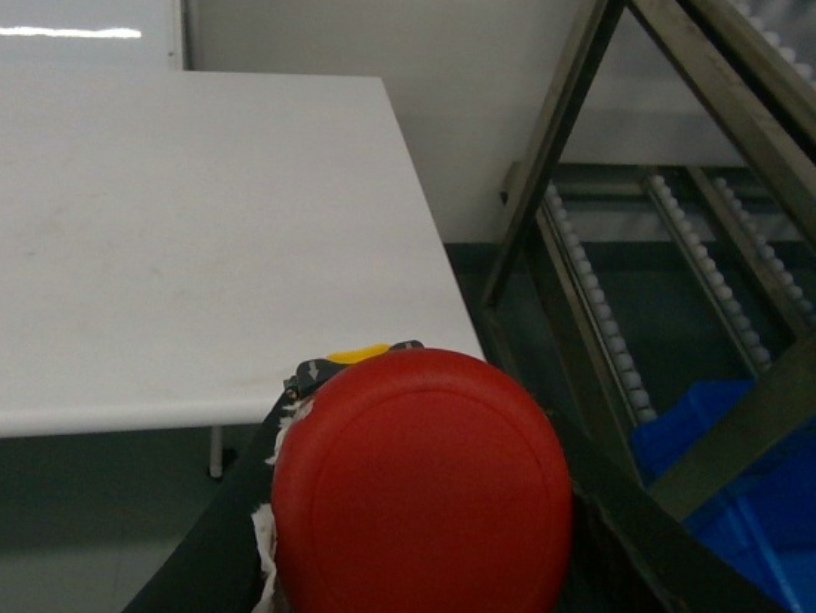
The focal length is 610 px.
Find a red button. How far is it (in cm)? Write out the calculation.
Pixel: (419, 484)
Edge pixels: (273, 478), (568, 478)
Apparent span = 568 − 273 = 295 px
Physical span ≈ 3.5 cm
Depth = focal length × physical span ÷ apparent span = 610 × 3.5 ÷ 295 = 7.2 cm
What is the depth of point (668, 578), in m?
0.061
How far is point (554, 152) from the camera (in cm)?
111.7
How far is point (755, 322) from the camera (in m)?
1.239
